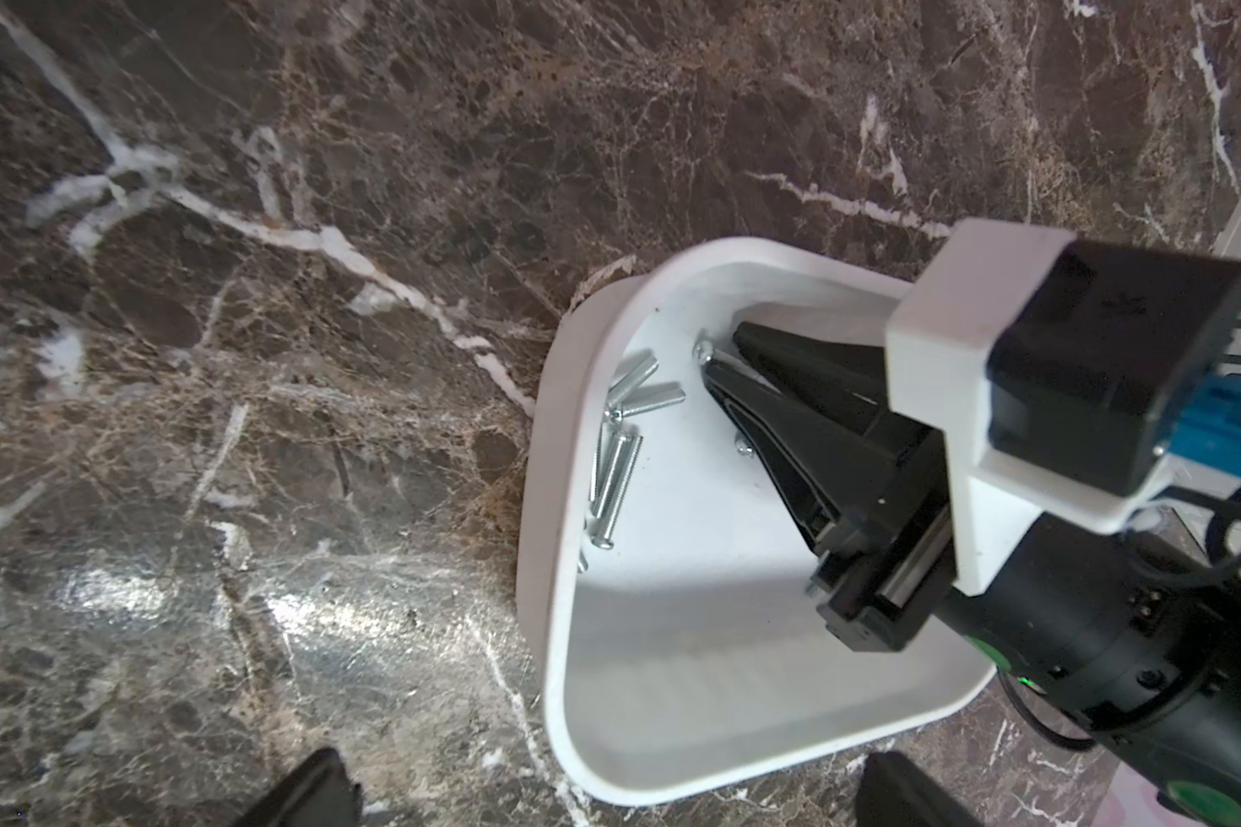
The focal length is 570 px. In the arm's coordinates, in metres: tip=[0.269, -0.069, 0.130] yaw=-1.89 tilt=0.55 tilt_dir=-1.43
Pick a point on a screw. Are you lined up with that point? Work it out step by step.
Screw: at (628, 444)
Going straight down, the gripper lands at: (442, 540)
Gap right in the picture ≈ 0.070 m
Gap up in the picture ≈ 0.026 m
Picture right, in the arm's axes = (cos(yaw), sin(yaw)) = (cos(-1.89), sin(-1.89)) = (-0.314, -0.949)
Picture up, in the arm's axes = (-sin(yaw), cos(yaw)) = (0.949, -0.314)
Move = gap right * picture right + gap up * picture up = 0.070 * (-0.314, -0.949) + 0.026 * (0.949, -0.314) = (0.003, -0.075) m
Goal = tip + move = (0.269, -0.069) + (0.003, -0.075) = (0.272, -0.144) m
Distance to move = sqrt(0.003^2 + (-0.075)^2) = 0.075 m
Lined up (within 0.02 m)? 0.075 >= 0.02, so no
